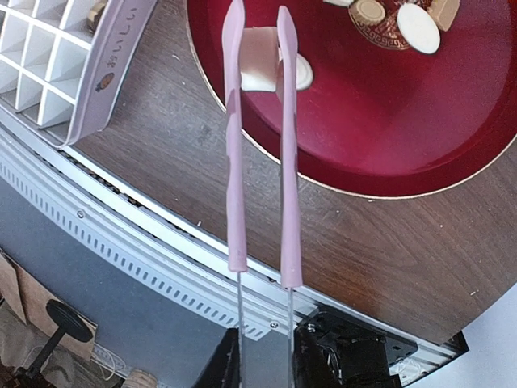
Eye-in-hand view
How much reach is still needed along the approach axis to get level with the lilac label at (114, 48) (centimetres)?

13.7 cm

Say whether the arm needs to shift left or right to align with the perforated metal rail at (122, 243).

Left

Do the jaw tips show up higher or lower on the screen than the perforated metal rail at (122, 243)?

Lower

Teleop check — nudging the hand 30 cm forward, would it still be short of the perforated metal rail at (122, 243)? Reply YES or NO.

NO

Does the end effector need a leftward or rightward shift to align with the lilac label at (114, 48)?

Left

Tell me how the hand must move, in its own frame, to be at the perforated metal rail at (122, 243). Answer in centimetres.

Left 16.9 cm, then down 8.7 cm, then forward 18.1 cm

